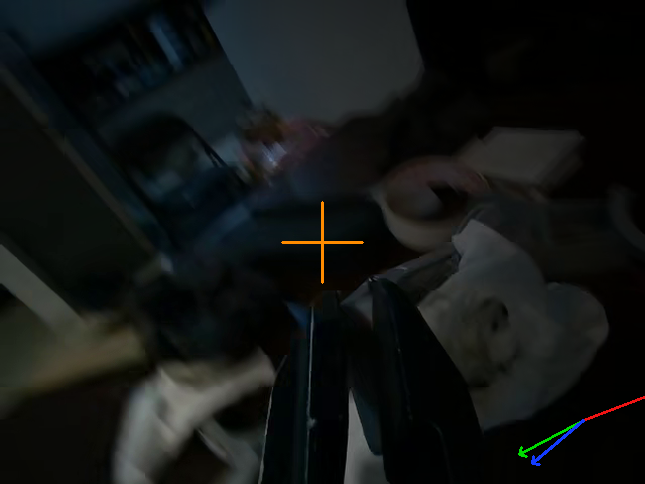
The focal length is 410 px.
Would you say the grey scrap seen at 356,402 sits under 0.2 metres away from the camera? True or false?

True.

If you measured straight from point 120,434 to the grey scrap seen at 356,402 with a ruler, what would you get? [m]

About 0.266 metres.

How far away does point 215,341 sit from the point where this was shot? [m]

About 0.292 metres.

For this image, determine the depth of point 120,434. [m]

About 0.286 metres.

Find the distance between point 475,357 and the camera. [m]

About 0.123 metres.

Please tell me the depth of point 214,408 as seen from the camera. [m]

About 0.266 metres.

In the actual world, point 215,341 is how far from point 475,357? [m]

About 0.213 metres.

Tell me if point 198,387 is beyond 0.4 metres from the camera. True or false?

False.

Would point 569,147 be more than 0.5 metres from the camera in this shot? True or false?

False.

